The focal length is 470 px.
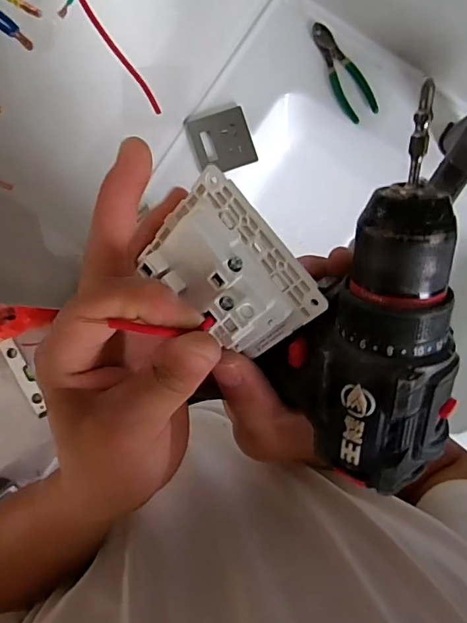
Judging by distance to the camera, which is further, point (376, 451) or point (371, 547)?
point (371, 547)

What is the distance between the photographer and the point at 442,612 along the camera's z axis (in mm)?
232

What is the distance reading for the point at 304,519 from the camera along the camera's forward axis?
0.288 metres

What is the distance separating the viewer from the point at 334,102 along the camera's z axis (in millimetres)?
687

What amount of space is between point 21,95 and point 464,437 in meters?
0.761

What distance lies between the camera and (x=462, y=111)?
0.672m

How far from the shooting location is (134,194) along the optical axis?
0.215m

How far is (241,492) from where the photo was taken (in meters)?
0.325

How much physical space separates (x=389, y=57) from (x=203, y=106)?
28.5 centimetres

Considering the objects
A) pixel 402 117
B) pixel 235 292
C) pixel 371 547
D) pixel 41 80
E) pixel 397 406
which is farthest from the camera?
pixel 402 117

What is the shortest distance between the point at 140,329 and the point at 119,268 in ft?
0.125

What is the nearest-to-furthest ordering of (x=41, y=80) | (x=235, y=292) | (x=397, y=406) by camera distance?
1. (x=397, y=406)
2. (x=235, y=292)
3. (x=41, y=80)

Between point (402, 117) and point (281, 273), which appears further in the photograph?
point (402, 117)

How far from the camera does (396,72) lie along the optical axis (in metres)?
0.688

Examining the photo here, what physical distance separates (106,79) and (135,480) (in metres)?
0.560

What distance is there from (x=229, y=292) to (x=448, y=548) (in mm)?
209

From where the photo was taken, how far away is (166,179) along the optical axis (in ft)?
2.296

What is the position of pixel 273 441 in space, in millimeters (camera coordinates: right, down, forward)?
(22, 72, 257)

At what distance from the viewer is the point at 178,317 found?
19.7 centimetres

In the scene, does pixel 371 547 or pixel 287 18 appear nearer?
pixel 371 547

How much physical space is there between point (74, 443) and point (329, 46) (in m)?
0.686

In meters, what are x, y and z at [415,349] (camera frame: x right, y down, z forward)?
(0.075, 0.016, 0.192)

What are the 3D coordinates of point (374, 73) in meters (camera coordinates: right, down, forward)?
(0.208, -0.352, 0.693)
